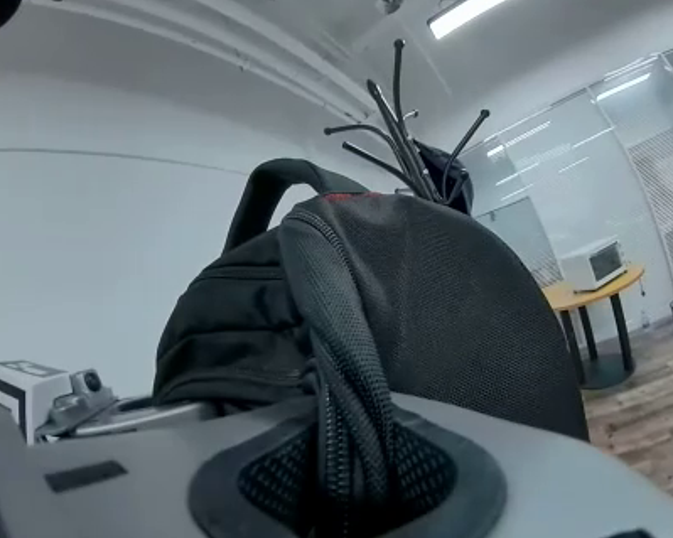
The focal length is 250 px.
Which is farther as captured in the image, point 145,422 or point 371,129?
point 371,129

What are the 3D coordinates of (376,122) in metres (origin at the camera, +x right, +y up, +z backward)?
(0.364, 1.397, -2.206)

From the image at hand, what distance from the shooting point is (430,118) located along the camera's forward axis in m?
2.671

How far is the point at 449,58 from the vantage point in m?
2.190

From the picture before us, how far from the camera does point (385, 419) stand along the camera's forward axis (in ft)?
0.279

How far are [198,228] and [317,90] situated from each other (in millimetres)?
1320

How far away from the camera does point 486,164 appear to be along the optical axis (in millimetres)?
2540

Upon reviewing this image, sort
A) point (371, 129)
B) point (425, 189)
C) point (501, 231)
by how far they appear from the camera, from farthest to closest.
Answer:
1. point (501, 231)
2. point (371, 129)
3. point (425, 189)

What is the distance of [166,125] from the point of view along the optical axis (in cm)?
119.0

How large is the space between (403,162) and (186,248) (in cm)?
100.6

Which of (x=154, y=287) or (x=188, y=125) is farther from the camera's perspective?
(x=188, y=125)

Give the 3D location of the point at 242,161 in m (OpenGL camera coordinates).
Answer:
(-0.604, 0.680, -1.514)

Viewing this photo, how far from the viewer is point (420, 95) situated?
2.563 meters

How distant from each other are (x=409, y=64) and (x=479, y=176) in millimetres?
1518

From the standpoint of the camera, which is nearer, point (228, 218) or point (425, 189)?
point (425, 189)

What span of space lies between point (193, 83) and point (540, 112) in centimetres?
322.0

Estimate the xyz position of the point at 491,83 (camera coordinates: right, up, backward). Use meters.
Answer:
(1.700, 2.117, -2.190)

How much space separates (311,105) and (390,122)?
7.553 feet

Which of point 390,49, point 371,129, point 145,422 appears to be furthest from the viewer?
point 390,49

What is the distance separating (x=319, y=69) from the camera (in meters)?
1.479

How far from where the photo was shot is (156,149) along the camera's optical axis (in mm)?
1113

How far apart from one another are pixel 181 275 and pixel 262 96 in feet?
5.563

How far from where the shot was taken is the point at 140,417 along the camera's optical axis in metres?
0.126
